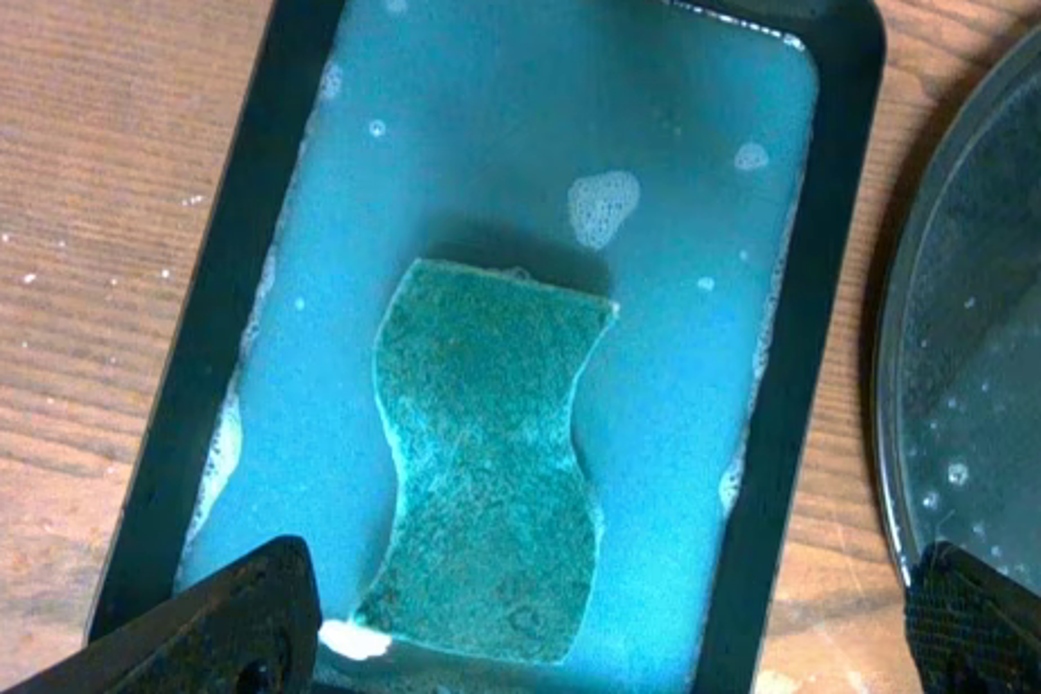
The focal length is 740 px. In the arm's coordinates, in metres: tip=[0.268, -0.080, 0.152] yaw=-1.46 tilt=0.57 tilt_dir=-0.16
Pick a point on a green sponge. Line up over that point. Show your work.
Green sponge: pixel (487, 445)
Where the gripper would land: (535, 462)
Gap right in the picture: about -0.016 m
Gap up in the picture: about 0.005 m
Picture right, in the arm's axes = (cos(yaw), sin(yaw)) = (cos(-1.46), sin(-1.46)) = (0.111, -0.994)
Picture up, in the arm's axes = (-sin(yaw), cos(yaw)) = (0.994, 0.111)
Move = gap right * picture right + gap up * picture up = -0.016 * (0.111, -0.994) + 0.005 * (0.994, 0.111) = (0.003, 0.016) m
New position = tip + move = (0.268, -0.080) + (0.003, 0.016) = (0.271, -0.064) m
Distance to move = sqrt(0.003^2 + 0.016^2) = 0.016 m
Already lined up (within 0.02 m)? 0.016 < 0.02, so yes
